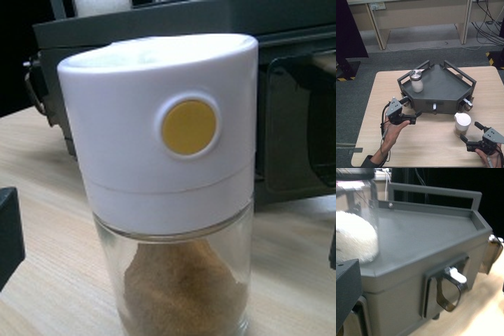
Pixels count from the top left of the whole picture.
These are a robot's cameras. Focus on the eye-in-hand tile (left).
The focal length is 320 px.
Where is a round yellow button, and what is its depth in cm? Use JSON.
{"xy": [189, 126], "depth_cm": 7.9}
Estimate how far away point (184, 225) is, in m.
0.092
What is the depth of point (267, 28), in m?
0.160
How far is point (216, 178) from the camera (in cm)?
8.7
